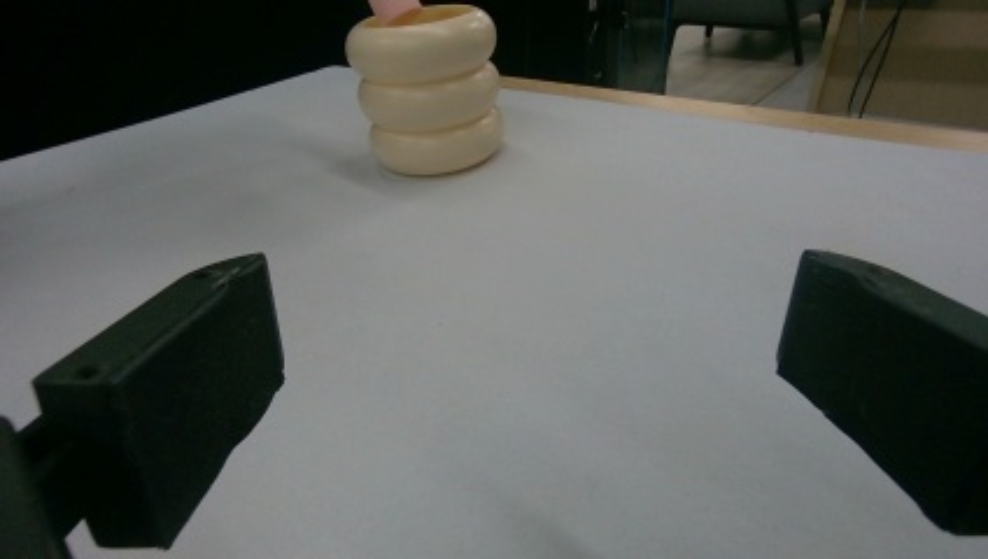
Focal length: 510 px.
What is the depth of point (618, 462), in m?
0.164
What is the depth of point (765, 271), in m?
0.238
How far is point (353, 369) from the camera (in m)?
0.213
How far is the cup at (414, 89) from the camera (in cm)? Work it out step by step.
Physical size ≈ 9.4 cm
Edges: (360, 93), (497, 83)
Size in pixels = √((497 - 360)² + (93 - 83)²) = 137 px
Distance from the camera = focal length × physical size / size in pixels = 510 × 9.4 / 137 = 35.0 cm
